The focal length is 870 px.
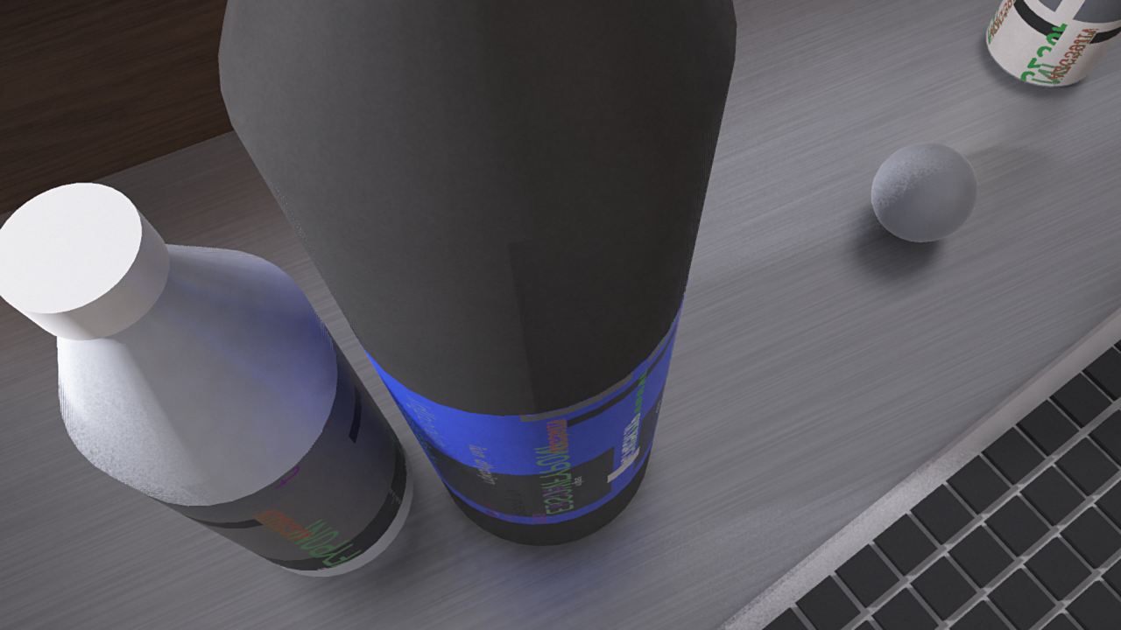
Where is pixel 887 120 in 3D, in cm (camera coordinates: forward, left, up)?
(42.2, -15.8, 9.4)

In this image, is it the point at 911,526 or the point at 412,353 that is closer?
the point at 412,353

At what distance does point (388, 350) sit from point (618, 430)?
8.0 centimetres

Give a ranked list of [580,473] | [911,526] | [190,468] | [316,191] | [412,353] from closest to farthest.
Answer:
[316,191]
[412,353]
[190,468]
[580,473]
[911,526]

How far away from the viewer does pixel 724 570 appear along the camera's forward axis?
1.095ft

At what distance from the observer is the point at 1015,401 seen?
0.344 m

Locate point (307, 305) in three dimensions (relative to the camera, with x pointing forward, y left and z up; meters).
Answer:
(0.233, 0.067, 0.002)

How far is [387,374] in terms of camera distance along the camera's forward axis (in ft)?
0.676

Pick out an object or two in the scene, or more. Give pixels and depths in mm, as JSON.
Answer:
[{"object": "ball", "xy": [924, 192], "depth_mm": 359}]

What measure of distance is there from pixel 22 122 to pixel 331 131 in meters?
0.458

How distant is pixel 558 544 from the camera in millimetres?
339

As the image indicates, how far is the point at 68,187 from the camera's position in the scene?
0.593ft

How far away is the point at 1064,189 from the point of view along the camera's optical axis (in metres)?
0.402

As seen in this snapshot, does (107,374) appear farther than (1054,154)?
No

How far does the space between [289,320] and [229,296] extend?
1.9cm

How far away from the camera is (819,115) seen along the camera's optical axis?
0.425 metres

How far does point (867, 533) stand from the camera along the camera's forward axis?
1.064ft

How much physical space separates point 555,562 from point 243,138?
0.238m
